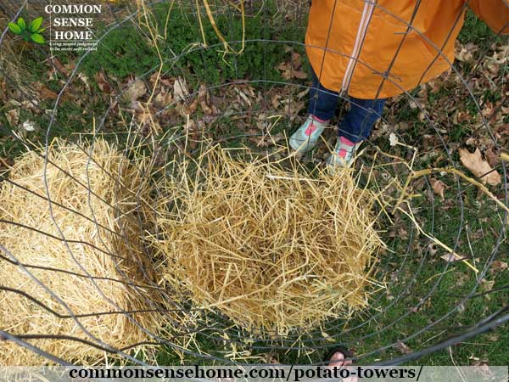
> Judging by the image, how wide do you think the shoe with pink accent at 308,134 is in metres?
0.08
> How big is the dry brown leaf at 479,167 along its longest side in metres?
0.17
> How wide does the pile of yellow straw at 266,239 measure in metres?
0.62
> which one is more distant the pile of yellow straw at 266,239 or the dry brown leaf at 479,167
dry brown leaf
